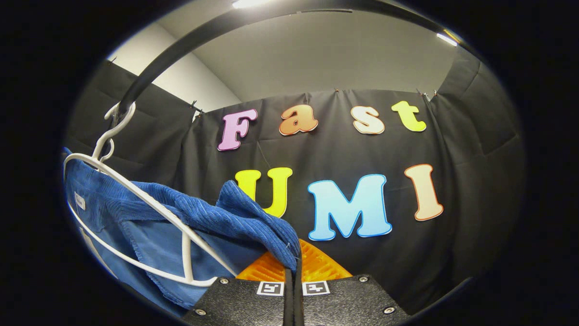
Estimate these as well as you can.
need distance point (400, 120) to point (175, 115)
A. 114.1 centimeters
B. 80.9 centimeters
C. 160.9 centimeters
C.

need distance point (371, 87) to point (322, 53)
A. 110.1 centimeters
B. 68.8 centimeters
A.

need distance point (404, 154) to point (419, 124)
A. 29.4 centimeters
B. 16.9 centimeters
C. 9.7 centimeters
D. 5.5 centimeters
A.

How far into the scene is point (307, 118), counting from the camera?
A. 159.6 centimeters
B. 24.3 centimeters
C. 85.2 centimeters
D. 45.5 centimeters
C.

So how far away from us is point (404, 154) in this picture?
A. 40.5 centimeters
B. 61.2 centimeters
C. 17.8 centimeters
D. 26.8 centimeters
B.

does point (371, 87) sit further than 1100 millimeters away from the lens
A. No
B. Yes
B.

